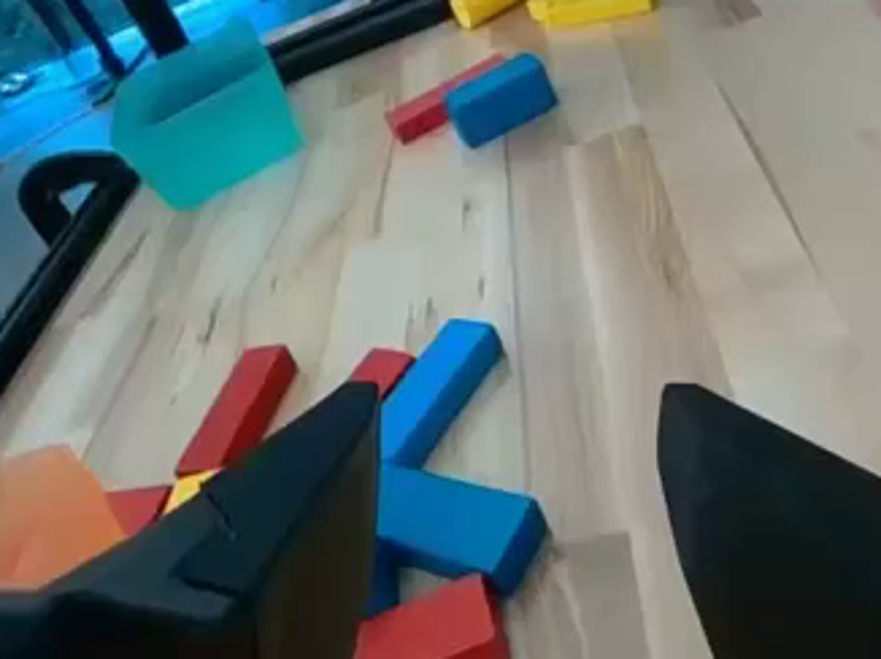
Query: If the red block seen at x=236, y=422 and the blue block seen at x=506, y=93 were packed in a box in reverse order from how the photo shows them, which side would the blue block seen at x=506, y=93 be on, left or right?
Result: Left.
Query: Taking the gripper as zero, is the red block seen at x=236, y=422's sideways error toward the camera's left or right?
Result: Left.
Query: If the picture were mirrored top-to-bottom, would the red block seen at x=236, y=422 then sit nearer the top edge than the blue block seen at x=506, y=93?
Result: Yes.
